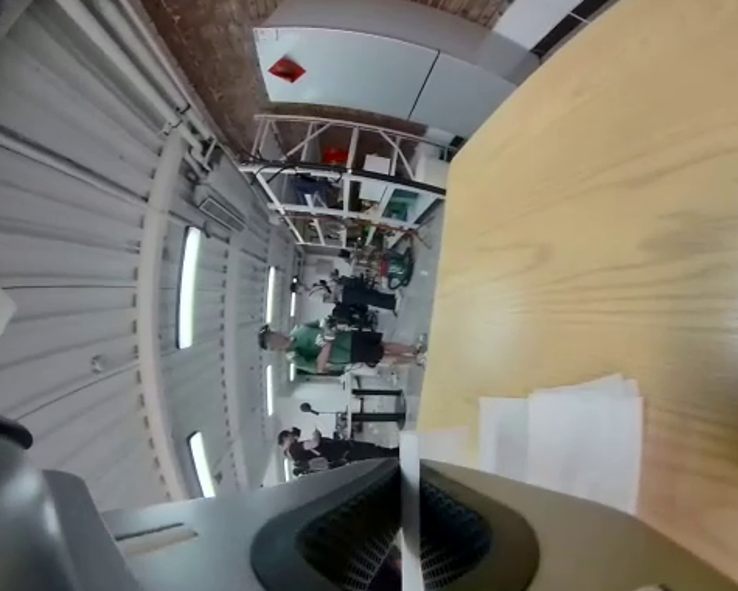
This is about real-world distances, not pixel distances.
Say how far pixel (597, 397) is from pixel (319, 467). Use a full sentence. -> A string stretched from pixel (597, 397) to pixel (319, 467) would measure 2.83 m.
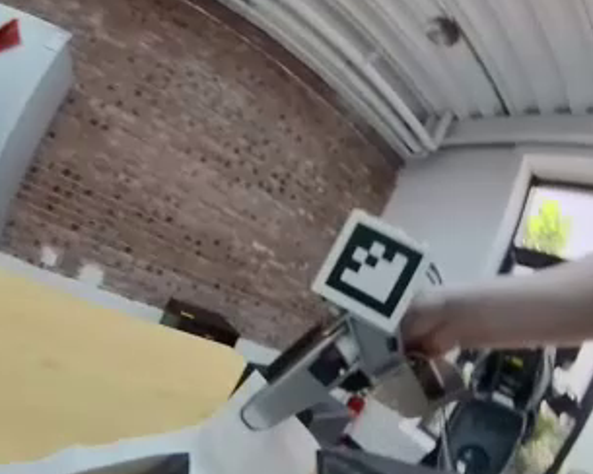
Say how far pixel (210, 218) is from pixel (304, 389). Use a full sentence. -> A string stretched from pixel (210, 218) to pixel (304, 389) would measure 1.90 m.
